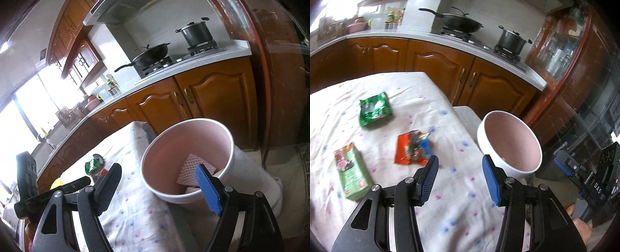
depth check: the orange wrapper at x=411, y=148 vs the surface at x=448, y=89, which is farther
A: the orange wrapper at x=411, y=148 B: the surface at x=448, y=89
B: the surface at x=448, y=89
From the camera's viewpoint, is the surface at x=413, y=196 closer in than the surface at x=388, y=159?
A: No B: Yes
B: Yes
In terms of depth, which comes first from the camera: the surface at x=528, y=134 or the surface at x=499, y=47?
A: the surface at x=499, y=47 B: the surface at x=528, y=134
B: the surface at x=528, y=134
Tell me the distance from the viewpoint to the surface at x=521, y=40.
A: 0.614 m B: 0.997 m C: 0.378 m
A: 0.614 m
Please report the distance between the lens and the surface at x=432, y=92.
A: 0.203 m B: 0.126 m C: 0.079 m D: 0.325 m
D: 0.325 m
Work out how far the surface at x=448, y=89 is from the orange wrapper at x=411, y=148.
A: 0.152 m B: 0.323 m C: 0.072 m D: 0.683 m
D: 0.683 m
